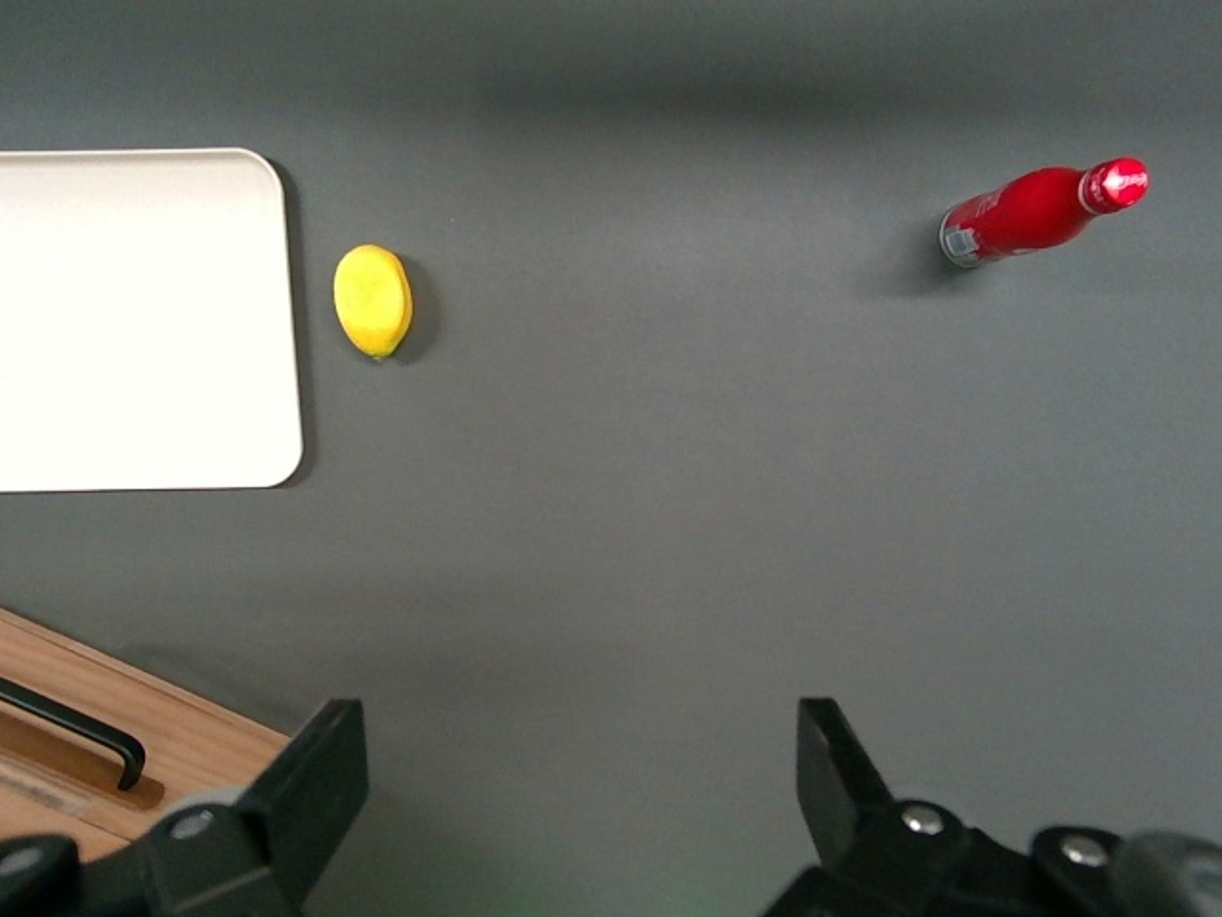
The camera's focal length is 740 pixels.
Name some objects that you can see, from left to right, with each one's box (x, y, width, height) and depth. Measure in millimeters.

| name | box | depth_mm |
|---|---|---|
| white tray | [0, 149, 302, 342] | 595 |
| wooden drawer box | [0, 609, 288, 251] | 499 |
| yellow lemon | [334, 245, 78, 114] | 561 |
| red bottle | [939, 159, 210, 108] | 470 |

